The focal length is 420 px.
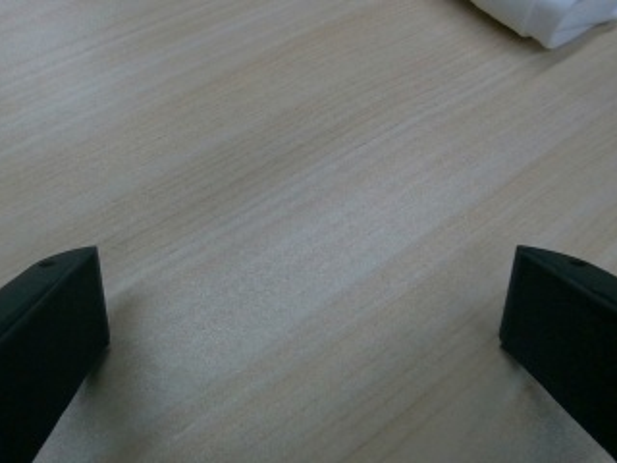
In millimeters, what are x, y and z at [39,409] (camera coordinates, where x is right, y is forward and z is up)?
(-41, 60, -27)

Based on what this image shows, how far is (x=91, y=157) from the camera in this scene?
0.384 ft

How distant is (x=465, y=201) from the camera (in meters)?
0.120

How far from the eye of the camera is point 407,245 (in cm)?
11.2

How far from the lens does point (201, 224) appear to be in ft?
0.361

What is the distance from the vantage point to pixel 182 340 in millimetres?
96

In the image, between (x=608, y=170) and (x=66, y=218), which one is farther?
(x=608, y=170)

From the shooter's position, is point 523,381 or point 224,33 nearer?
point 523,381

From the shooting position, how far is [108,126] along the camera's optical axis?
12.3 centimetres

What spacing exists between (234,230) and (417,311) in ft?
0.165

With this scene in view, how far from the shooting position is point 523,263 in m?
0.082

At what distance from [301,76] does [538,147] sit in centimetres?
7.6

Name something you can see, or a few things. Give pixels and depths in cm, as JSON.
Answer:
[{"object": "folded cloth", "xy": [550, 18], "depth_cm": 14.6}]

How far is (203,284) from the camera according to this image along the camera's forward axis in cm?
10.3

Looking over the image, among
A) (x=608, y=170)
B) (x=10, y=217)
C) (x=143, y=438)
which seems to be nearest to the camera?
(x=143, y=438)

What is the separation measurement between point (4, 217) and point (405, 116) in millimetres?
120

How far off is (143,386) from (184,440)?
0.015 m

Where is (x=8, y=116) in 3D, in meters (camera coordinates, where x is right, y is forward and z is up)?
(-0.093, 0.121, 0.036)
